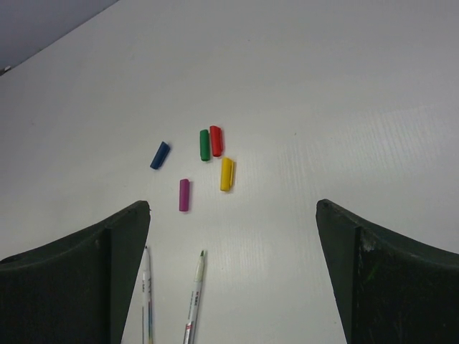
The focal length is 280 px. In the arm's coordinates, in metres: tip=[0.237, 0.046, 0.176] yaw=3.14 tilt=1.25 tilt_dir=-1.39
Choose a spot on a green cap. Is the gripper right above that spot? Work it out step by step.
Green cap: pixel (204, 140)
Spot straight below the gripper: (311, 234)
Offset right in the image: about -0.126 m
Offset up in the image: about 0.129 m
Image right, in the arm's axes = (cos(yaw), sin(yaw)) = (cos(3.14), sin(3.14)) = (-1.000, 0.002)
Image up, in the arm's axes = (-sin(yaw), cos(yaw)) = (-0.002, -1.000)
Move = offset right * image right + offset up * image up = -0.126 * (-1.000, 0.002) + 0.129 * (-0.002, -1.000) = (0.126, -0.129) m
Goal = tip + move = (0.237, 0.046) + (0.126, -0.129) = (0.363, -0.083) m
Length of the move = sqrt(0.126^2 + (-0.129)^2) = 0.180 m
Lined up (within 0.02 m)? 0.180 >= 0.02, so no
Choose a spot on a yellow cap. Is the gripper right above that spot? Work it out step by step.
Yellow cap: pixel (226, 163)
Spot straight below the gripper: (311, 234)
Offset right in the image: about -0.092 m
Offset up in the image: about 0.090 m
Image right, in the arm's axes = (cos(yaw), sin(yaw)) = (cos(3.14), sin(3.14)) = (-1.000, 0.002)
Image up, in the arm's axes = (-sin(yaw), cos(yaw)) = (-0.002, -1.000)
Move = offset right * image right + offset up * image up = -0.092 * (-1.000, 0.002) + 0.090 * (-0.002, -1.000) = (0.092, -0.090) m
Goal = tip + move = (0.237, 0.046) + (0.092, -0.090) = (0.329, -0.044) m
Length of the move = sqrt(0.092^2 + (-0.090)^2) = 0.129 m
Lined up (within 0.02 m)? 0.129 >= 0.02, so no
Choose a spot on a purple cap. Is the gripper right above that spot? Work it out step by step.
Purple cap: pixel (183, 202)
Spot straight below the gripper: (311, 234)
Offset right in the image: about -0.157 m
Offset up in the image: about 0.049 m
Image right, in the arm's axes = (cos(yaw), sin(yaw)) = (cos(3.14), sin(3.14)) = (-1.000, 0.002)
Image up, in the arm's axes = (-sin(yaw), cos(yaw)) = (-0.002, -1.000)
Move = offset right * image right + offset up * image up = -0.157 * (-1.000, 0.002) + 0.049 * (-0.002, -1.000) = (0.157, -0.049) m
Goal = tip + move = (0.237, 0.046) + (0.157, -0.049) = (0.394, -0.003) m
Length of the move = sqrt(0.157^2 + (-0.049)^2) = 0.164 m
Lined up (within 0.02 m)? 0.164 >= 0.02, so no
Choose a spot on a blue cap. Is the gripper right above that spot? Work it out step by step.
Blue cap: pixel (163, 150)
Spot straight below the gripper: (311, 234)
Offset right in the image: about -0.197 m
Offset up in the image: about 0.128 m
Image right, in the arm's axes = (cos(yaw), sin(yaw)) = (cos(3.14), sin(3.14)) = (-1.000, 0.002)
Image up, in the arm's axes = (-sin(yaw), cos(yaw)) = (-0.002, -1.000)
Move = offset right * image right + offset up * image up = -0.197 * (-1.000, 0.002) + 0.128 * (-0.002, -1.000) = (0.197, -0.128) m
Goal = tip + move = (0.237, 0.046) + (0.197, -0.128) = (0.434, -0.082) m
Length of the move = sqrt(0.197^2 + (-0.128)^2) = 0.235 m
Lined up (within 0.02 m)? 0.235 >= 0.02, so no
